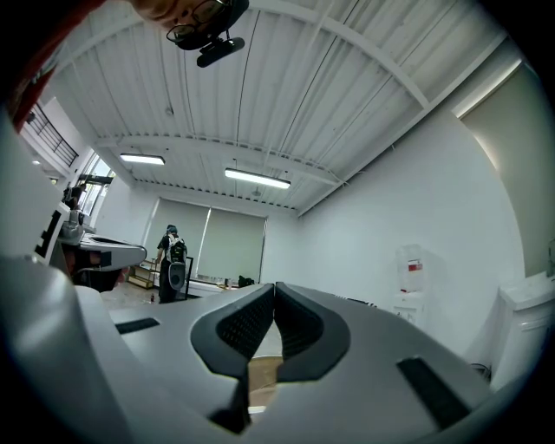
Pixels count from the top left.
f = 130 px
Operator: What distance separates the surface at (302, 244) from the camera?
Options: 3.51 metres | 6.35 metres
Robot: 3.51 metres
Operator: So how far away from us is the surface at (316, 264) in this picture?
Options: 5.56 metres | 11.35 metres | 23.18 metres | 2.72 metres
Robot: 2.72 metres
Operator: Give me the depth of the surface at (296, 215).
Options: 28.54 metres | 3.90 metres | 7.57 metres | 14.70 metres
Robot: 3.90 metres
